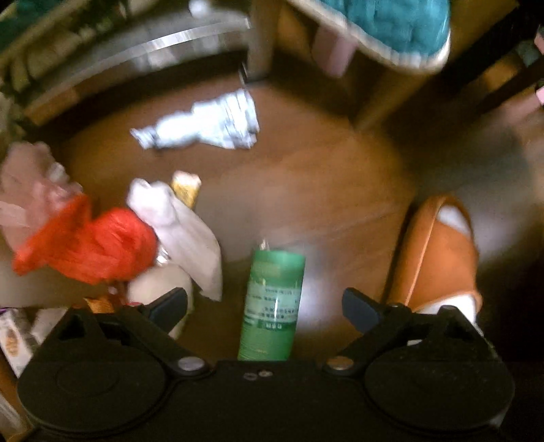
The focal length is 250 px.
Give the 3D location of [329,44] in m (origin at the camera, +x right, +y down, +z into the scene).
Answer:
(0.078, -0.237, 0.250)

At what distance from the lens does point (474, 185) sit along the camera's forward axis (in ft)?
1.006

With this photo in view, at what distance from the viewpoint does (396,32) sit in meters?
0.113

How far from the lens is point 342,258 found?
265 millimetres

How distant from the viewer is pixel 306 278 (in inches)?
10.19

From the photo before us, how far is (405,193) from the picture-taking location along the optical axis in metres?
0.285

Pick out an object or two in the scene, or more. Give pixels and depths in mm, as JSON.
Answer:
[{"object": "green tube", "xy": [270, 306], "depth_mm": 197}]

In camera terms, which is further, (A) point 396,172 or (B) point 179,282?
(A) point 396,172

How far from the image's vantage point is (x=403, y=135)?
0.299 m

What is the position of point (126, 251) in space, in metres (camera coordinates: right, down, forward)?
(-0.123, 0.018, 0.195)

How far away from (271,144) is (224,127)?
5.8 centimetres

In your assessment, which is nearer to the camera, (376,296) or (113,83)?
(113,83)

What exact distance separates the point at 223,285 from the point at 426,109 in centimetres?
39.5

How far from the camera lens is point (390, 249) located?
0.895ft

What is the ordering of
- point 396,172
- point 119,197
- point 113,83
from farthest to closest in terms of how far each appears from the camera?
point 396,172 > point 119,197 > point 113,83

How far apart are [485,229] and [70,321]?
0.486 meters

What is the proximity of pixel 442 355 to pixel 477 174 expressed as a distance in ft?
1.394

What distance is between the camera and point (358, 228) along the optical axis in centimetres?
27.2
